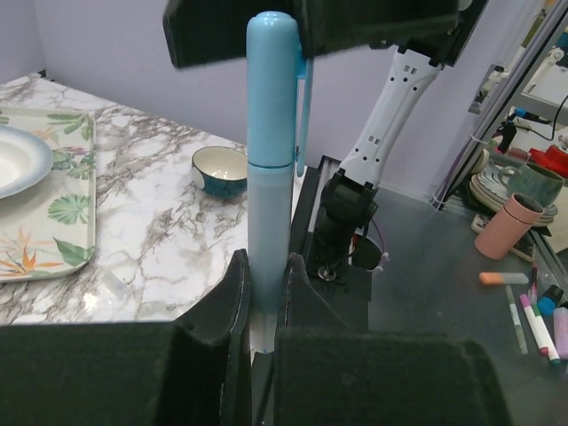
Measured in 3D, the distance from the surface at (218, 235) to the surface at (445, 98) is 55.8 centimeters.
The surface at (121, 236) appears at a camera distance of 52.5 centimeters.
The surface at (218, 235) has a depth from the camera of 58.2 centimeters.
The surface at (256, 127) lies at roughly 9.5 centimeters from the camera.
